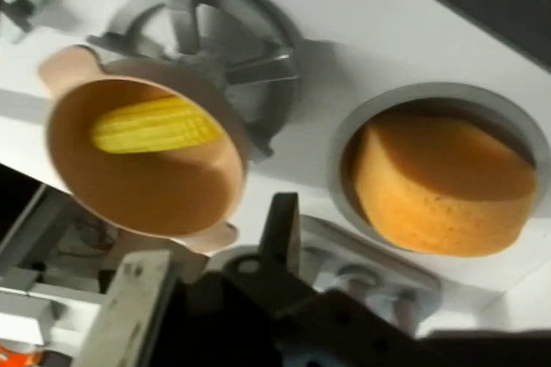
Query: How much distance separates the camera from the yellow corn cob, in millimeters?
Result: 321
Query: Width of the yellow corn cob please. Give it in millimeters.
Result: 32
